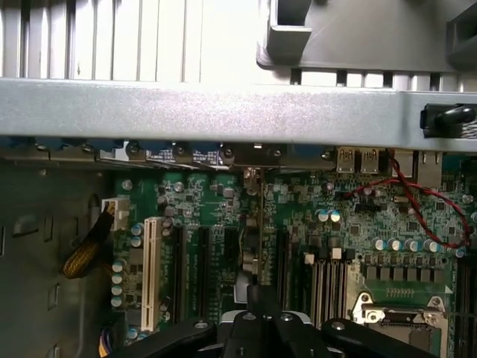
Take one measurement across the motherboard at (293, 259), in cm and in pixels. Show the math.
Real span ≈ 27.5 cm
Edge pixels: (114, 252), (458, 267)
Span in pixels = sqrt((458 - 114)^2 + (267 - 252)^2) = 344 px
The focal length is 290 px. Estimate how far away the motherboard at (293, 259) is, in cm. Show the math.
Distance from the camera = focal length * real span / span in pixels = 290 * 27.5 / 344 = 23.2 cm
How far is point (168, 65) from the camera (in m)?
0.253
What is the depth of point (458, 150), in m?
0.084
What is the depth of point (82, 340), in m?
0.209
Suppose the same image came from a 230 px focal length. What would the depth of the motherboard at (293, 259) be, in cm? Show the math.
Distance from the camera = focal length * real span / span in pixels = 230 * 27.5 / 344 = 18.4 cm
